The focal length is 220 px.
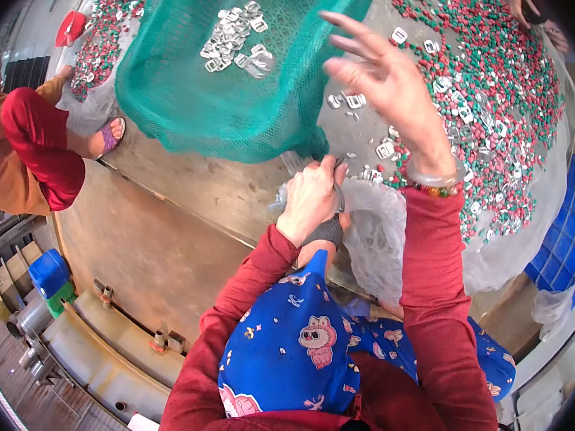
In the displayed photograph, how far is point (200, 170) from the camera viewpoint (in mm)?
501

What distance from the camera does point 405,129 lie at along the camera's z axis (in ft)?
0.480

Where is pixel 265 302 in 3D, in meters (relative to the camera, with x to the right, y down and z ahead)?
(-0.024, 0.095, 0.227)

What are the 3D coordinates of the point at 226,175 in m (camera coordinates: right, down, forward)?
(-0.141, -0.093, 0.493)

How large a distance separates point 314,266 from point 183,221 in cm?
62.5

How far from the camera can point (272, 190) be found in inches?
19.89

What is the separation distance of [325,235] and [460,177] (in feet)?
1.043

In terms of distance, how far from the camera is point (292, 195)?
32.3 centimetres

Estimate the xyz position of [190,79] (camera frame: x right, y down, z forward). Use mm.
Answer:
(-210, -302, 383)

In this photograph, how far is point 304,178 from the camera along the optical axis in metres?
0.316

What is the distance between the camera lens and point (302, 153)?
40.4 centimetres

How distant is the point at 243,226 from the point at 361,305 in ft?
1.312

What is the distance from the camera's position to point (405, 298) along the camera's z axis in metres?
0.250

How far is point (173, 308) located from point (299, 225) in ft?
3.390

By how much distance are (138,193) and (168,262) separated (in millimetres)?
329

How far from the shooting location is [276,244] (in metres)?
0.292

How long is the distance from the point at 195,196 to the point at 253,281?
0.339 m

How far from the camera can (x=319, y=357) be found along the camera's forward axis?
0.148 m
